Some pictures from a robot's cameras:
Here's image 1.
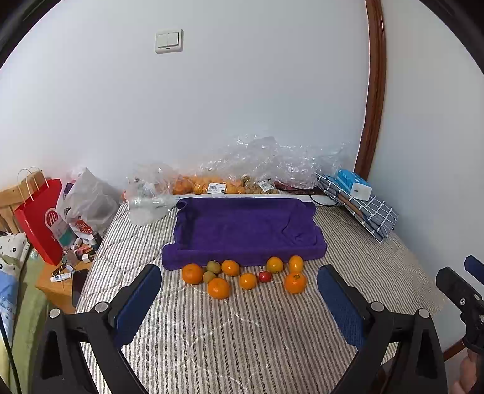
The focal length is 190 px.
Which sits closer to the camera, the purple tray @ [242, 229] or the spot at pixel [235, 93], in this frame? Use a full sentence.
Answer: Of the two, the purple tray @ [242, 229] and the spot at pixel [235, 93], the one nearest the camera is the purple tray @ [242, 229].
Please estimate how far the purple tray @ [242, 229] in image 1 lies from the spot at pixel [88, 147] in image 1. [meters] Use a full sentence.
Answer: A straight line from the purple tray @ [242, 229] in image 1 to the spot at pixel [88, 147] in image 1 would be 0.648 m long.
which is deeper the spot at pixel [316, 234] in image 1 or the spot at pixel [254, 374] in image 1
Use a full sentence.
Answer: Between the spot at pixel [316, 234] in image 1 and the spot at pixel [254, 374] in image 1, the more distant from the lens is the spot at pixel [316, 234] in image 1.
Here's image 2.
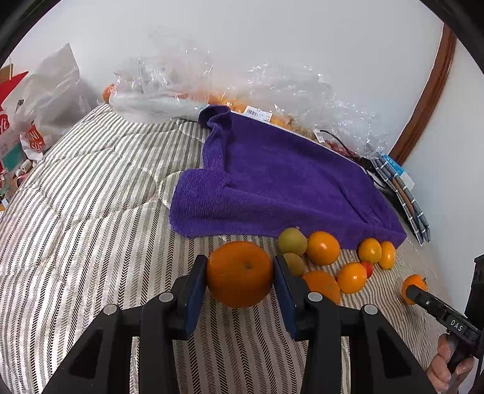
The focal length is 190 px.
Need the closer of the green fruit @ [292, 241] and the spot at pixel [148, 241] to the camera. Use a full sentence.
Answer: Comparing the green fruit @ [292, 241] with the spot at pixel [148, 241], the nearer to the camera is the spot at pixel [148, 241].
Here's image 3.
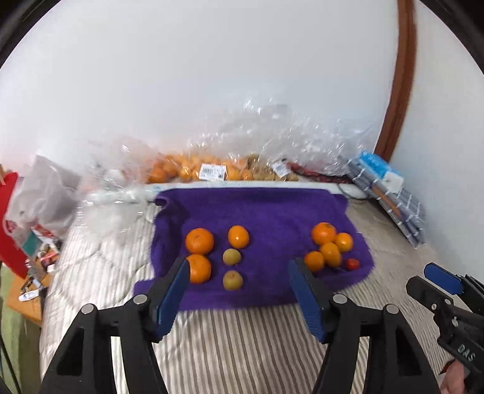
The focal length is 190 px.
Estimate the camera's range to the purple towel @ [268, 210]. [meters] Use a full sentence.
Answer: In this image, the depth of the purple towel @ [268, 210] is roughly 0.371 m.
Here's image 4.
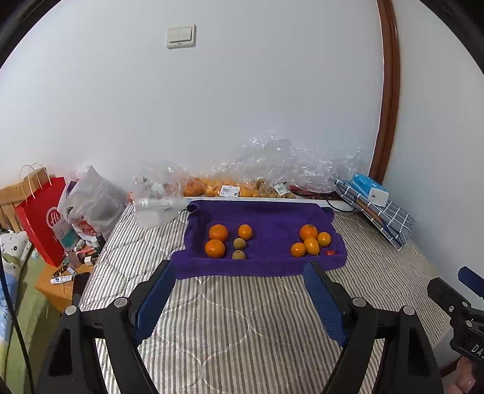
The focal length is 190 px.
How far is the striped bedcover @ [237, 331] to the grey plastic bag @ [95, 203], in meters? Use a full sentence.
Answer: Taking depth into account, the striped bedcover @ [237, 331] and the grey plastic bag @ [95, 203] are 0.551 m apart.
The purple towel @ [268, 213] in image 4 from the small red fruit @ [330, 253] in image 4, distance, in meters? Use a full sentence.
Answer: The purple towel @ [268, 213] in image 4 and the small red fruit @ [330, 253] in image 4 are 0.198 m apart.
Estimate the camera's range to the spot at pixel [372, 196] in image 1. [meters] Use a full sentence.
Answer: The spot at pixel [372, 196] in image 1 has a depth from the camera of 0.629 m.
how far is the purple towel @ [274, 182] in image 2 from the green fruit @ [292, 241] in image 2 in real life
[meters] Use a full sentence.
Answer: Measured in 3D, the distance from the green fruit @ [292, 241] in image 2 to the purple towel @ [274, 182] in image 2 is 0.104 m.
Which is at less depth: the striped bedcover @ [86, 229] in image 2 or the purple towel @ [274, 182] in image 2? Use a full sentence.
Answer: Of the striped bedcover @ [86, 229] in image 2 and the purple towel @ [274, 182] in image 2, the lower depth value goes to the striped bedcover.
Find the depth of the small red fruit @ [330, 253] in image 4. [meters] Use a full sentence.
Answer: From the lens, the small red fruit @ [330, 253] in image 4 is about 0.379 m away.
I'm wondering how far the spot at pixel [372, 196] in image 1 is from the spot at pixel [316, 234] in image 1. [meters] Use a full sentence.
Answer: In the real scene, the spot at pixel [316, 234] in image 1 and the spot at pixel [372, 196] in image 1 are separated by 0.390 m, point to point.
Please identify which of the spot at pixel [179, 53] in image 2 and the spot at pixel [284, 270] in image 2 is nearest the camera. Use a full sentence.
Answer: Of the spot at pixel [179, 53] in image 2 and the spot at pixel [284, 270] in image 2, the camera is closer to the spot at pixel [284, 270] in image 2.
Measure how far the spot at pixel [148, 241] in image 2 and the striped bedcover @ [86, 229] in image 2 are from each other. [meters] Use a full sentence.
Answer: The Euclidean distance from the spot at pixel [148, 241] in image 2 to the striped bedcover @ [86, 229] in image 2 measures 0.056 m.
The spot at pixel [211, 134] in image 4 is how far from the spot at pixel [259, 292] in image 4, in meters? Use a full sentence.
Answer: Between the spot at pixel [259, 292] in image 4 and the spot at pixel [211, 134] in image 4, the distance is 0.485 m.
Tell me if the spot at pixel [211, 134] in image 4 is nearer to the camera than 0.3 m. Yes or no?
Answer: No.
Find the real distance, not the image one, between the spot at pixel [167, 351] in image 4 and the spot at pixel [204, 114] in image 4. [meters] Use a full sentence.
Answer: The 3D distance between the spot at pixel [167, 351] in image 4 and the spot at pixel [204, 114] in image 4 comes to 0.606 m.
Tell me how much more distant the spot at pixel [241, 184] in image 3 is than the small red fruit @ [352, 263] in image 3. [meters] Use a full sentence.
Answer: The depth of the spot at pixel [241, 184] in image 3 exceeds that of the small red fruit @ [352, 263] in image 3 by 0.116 m.
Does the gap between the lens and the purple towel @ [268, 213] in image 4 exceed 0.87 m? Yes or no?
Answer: No.
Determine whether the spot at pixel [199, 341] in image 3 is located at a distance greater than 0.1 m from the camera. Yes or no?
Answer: Yes.
